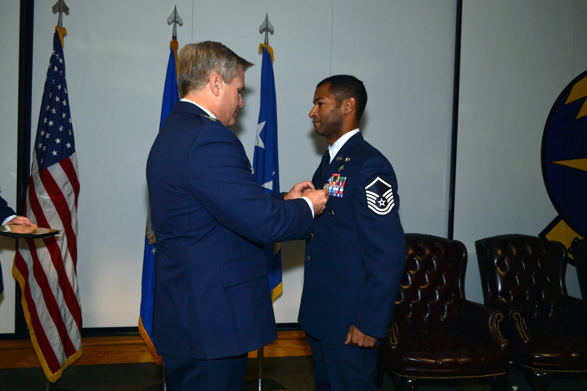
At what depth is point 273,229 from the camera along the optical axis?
1.36 metres

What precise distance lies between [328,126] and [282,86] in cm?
146

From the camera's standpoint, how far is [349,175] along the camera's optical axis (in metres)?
1.87

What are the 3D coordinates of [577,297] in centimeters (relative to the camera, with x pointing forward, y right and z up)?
(386, 250, -90)

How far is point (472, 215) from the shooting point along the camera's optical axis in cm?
372

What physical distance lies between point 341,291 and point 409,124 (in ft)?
7.26

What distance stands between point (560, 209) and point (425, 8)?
82.6 inches

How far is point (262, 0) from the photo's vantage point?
3.44m

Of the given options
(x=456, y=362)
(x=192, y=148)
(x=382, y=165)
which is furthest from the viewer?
(x=456, y=362)

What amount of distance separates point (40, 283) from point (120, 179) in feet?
2.95

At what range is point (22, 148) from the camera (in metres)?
3.09

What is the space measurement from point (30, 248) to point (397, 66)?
9.86ft

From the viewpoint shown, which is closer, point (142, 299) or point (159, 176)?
point (159, 176)

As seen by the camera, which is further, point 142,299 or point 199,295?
point 142,299

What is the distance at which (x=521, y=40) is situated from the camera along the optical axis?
3.78 m

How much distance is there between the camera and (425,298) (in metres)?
3.10

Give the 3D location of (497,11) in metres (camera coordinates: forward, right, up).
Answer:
(3.72, 1.73, 1.56)

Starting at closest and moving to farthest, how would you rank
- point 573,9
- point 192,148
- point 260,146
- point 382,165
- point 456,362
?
point 192,148 → point 382,165 → point 456,362 → point 260,146 → point 573,9

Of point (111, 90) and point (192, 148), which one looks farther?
point (111, 90)

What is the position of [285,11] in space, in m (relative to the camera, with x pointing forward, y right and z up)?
(3.48, -0.06, 1.46)

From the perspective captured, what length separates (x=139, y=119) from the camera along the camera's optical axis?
3295 mm

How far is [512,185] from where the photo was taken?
149 inches

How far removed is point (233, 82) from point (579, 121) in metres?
3.53
